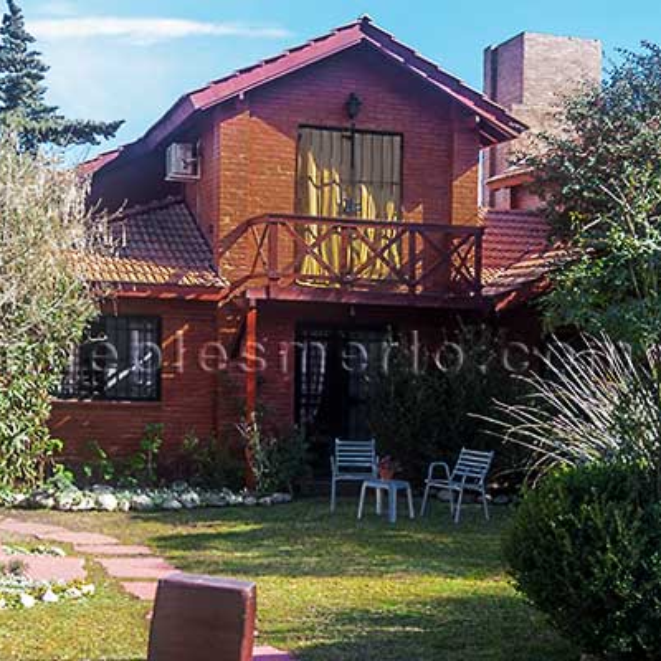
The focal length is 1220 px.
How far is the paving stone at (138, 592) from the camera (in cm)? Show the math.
Edge pixels: (120, 584), (156, 585)
Actual span ≈ 26.6 cm
Span in the image = √((156 − 120)² + (585 − 584)²) = 36 px
Depth = focal length × actual span / span in the image = 1220 × 26.6 / 36 = 901.4 cm
